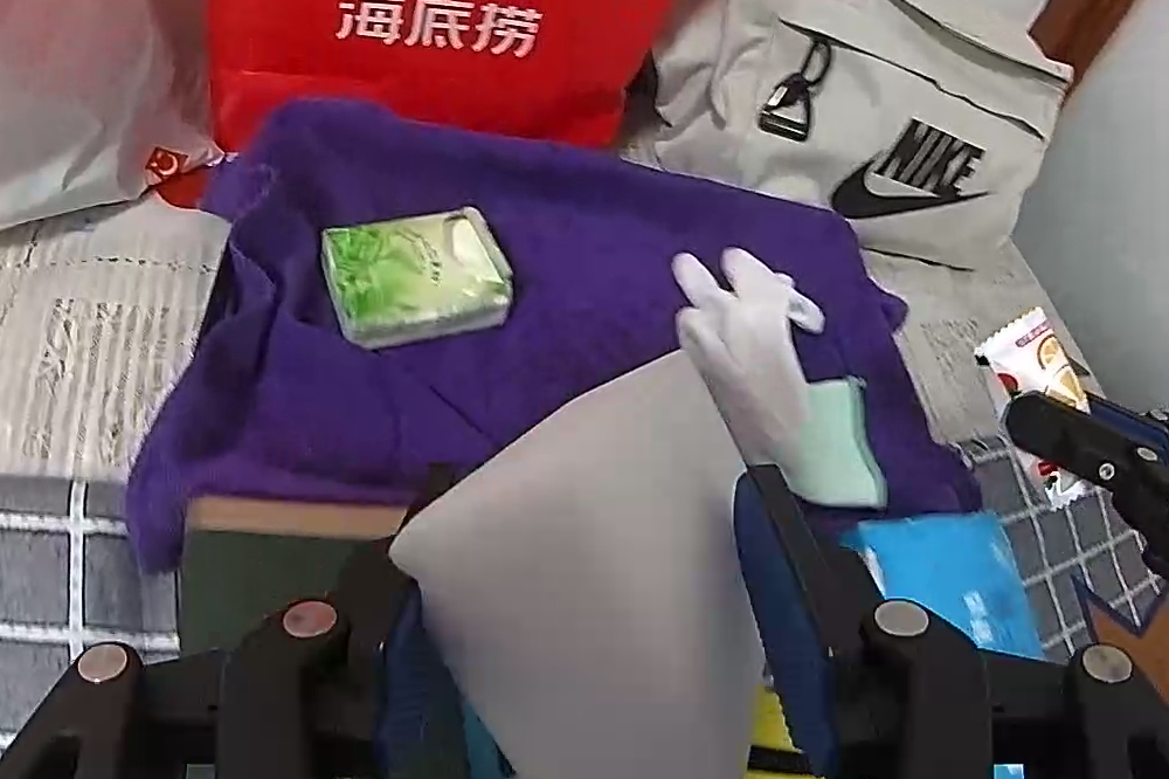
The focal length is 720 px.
1. For the green tissue pack at (423, 275), the stationary target, which direction must the white plastic bag at (33, 107) be moved horizontally in the image?
Right.
2. The white plastic bag at (33, 107) stays where it is. Does the green tissue pack at (423, 275) need to move up or down in the image to get there?
Up.
